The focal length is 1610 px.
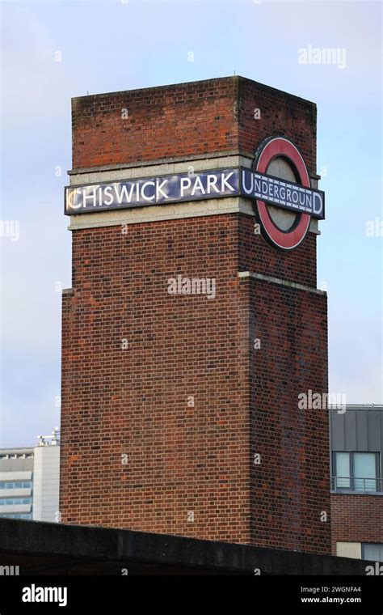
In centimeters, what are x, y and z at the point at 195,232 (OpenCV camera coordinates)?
(8, -168, 3619)

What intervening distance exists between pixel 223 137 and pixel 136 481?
26.1 feet

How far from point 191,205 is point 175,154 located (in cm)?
133

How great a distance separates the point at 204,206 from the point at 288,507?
6.98 m

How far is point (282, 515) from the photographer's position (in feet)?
117

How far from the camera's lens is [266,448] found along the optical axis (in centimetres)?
3538

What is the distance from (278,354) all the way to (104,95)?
7.51m

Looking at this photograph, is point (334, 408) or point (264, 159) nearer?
point (264, 159)

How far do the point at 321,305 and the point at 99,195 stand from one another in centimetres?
584

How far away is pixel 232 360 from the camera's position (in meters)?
35.2

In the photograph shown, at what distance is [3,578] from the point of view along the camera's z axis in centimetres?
2208

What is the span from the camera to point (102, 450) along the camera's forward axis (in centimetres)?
3650

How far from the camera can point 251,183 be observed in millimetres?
36344

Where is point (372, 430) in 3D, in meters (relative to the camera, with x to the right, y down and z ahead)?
(7.32, 4.99, 65.31)

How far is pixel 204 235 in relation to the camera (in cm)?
3606

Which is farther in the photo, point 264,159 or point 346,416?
point 346,416

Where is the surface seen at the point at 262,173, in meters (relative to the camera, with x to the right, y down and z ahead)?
(1.61, -3.05, 36.78)

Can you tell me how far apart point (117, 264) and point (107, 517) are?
5767mm

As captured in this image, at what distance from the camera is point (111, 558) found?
2302 cm

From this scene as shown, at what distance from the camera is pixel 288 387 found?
3650cm

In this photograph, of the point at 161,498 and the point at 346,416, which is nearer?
the point at 161,498
